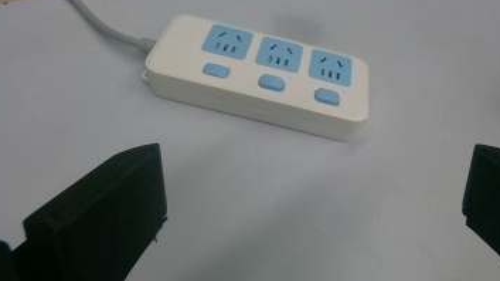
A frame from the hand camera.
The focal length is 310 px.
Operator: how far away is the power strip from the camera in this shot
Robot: 22.8 cm
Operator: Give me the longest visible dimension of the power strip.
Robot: 16.4 cm
